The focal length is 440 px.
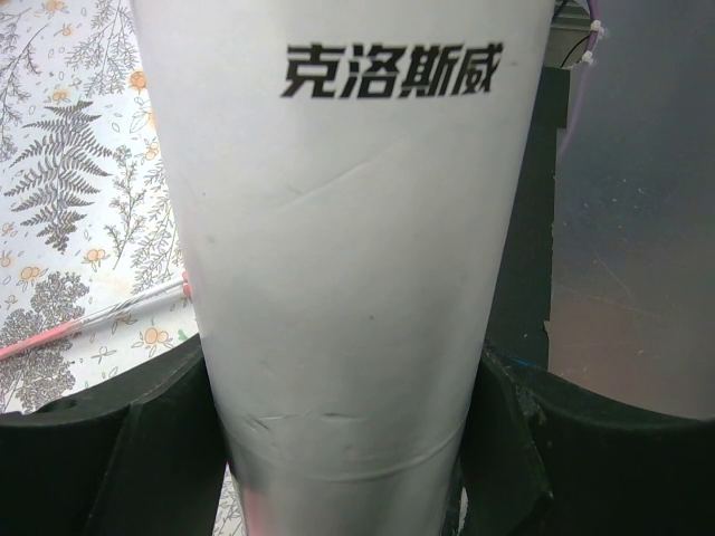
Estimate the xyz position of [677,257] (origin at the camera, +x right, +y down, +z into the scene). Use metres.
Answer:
(0.275, -0.012, 0.361)

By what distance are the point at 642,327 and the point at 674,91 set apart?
9.03 inches

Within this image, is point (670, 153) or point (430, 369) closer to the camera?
point (430, 369)

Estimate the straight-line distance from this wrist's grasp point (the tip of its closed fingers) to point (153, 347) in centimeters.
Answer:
26.7

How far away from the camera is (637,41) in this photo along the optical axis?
0.42m

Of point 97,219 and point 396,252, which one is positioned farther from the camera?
point 97,219

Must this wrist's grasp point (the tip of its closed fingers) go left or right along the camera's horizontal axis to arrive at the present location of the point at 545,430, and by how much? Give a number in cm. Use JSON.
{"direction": "right", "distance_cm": 3.5}

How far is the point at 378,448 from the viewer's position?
0.08m

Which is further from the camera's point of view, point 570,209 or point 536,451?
point 570,209

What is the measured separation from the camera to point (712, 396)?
1.087 feet

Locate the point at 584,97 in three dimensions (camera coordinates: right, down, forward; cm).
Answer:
(22.0, -16.3, 40.4)

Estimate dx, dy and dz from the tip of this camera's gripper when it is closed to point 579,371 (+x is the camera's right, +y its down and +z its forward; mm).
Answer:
(182, 60, 191)

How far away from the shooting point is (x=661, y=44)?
1.364ft

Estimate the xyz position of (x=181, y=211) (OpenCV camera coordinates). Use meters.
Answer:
(-0.027, -0.010, 0.070)

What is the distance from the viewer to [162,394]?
0.08 meters

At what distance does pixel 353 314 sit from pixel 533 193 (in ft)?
1.18

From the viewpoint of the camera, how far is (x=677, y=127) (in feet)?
1.29

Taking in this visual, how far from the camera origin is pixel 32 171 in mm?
408

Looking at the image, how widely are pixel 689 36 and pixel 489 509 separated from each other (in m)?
0.52

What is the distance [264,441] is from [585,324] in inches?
13.25

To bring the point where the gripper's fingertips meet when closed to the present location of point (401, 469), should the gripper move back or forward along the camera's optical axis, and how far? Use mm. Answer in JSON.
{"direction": "back", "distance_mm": 62}

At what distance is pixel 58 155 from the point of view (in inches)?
16.20

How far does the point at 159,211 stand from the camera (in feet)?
1.28

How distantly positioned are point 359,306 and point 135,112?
1.450ft

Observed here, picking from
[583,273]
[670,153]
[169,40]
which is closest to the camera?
[169,40]

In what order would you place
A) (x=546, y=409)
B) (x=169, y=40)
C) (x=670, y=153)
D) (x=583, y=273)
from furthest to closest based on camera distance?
(x=670, y=153) > (x=583, y=273) > (x=546, y=409) > (x=169, y=40)
